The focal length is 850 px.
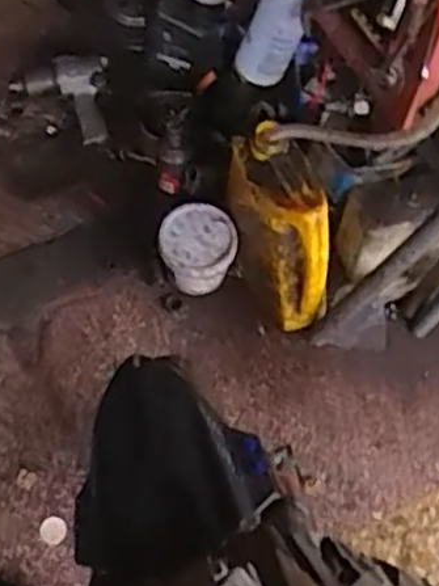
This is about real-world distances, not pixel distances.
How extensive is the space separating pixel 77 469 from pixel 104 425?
0.401m

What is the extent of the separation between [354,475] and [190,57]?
0.756 m

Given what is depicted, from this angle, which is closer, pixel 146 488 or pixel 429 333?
pixel 146 488

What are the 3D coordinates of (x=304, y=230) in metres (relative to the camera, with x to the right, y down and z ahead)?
(0.115, -0.086, 1.155)

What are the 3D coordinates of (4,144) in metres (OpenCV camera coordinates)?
(-0.386, -0.266, 1.511)

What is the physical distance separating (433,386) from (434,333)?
3.27 inches

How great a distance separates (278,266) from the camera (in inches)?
49.32

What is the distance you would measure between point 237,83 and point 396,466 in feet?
2.231

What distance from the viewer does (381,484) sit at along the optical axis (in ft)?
4.253

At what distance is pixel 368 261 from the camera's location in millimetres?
1348

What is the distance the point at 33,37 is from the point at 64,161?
300mm

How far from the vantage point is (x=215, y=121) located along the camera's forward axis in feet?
4.864

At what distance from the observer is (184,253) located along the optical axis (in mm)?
1319

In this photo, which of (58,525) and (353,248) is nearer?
(58,525)

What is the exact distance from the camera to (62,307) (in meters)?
1.379

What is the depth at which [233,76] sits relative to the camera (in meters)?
1.443

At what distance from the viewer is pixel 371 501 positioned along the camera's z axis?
50.53 inches

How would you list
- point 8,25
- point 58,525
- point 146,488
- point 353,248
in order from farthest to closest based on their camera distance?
point 8,25 > point 353,248 > point 58,525 > point 146,488

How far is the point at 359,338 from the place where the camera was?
1369 mm

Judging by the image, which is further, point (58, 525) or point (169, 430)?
point (58, 525)

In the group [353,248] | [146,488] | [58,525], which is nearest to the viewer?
[146,488]

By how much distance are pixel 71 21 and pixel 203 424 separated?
1.014 m

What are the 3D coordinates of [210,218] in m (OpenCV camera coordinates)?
(-0.015, -0.118, 1.335)
